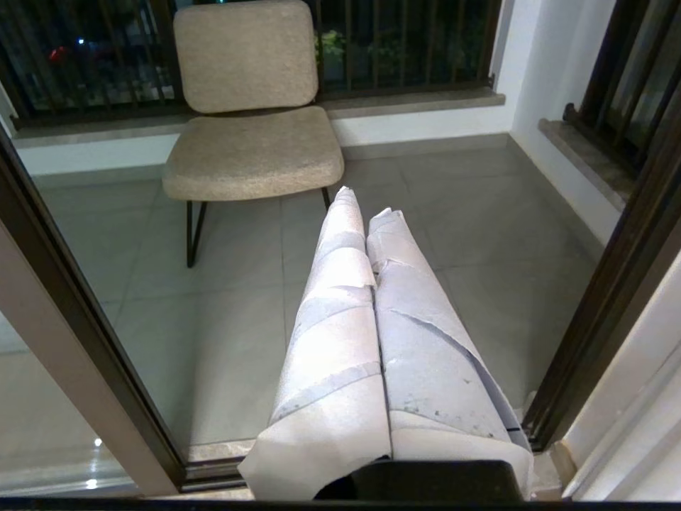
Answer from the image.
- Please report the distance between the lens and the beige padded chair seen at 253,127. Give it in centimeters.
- About 178 centimeters.
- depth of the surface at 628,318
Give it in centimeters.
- About 77 centimeters.
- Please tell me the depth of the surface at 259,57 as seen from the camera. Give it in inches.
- About 70 inches.
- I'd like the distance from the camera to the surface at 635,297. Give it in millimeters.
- About 739 millimeters.
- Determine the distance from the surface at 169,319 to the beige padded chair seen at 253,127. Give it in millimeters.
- About 790 millimeters.
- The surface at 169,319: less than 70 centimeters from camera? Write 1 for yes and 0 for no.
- 0
